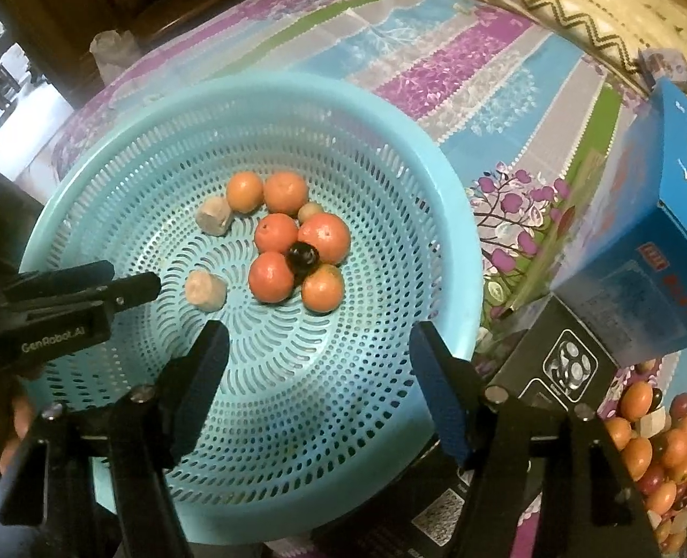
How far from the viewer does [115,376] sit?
0.23m

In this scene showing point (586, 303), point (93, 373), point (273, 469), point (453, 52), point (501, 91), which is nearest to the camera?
point (586, 303)

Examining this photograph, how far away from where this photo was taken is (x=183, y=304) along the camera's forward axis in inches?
10.99

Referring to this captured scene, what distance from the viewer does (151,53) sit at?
45.5cm

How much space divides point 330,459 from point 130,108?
20.89 inches

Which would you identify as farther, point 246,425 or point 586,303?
point 246,425

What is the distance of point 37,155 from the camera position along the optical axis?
3.934 ft

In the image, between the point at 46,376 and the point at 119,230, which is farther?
the point at 119,230

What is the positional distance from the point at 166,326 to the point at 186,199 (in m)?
0.14

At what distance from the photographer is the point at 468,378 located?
0.09 metres

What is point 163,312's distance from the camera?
0.911 feet

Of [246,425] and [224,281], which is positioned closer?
[246,425]

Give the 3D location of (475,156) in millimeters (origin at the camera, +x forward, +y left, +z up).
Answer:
(312, -143, 126)

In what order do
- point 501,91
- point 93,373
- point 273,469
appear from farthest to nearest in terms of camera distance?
point 501,91 → point 93,373 → point 273,469

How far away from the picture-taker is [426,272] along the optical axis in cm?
20.1

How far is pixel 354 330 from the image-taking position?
26.4 centimetres

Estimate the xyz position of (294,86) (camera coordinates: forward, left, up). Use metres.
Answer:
(0.237, 0.038, 0.159)

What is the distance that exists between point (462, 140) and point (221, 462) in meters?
0.38

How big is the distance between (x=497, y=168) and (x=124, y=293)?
0.35m

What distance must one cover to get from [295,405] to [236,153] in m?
0.24

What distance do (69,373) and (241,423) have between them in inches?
5.80

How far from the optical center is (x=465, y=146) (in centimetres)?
31.8

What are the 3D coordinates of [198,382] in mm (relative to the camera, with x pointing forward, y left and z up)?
(84, 40, -31)
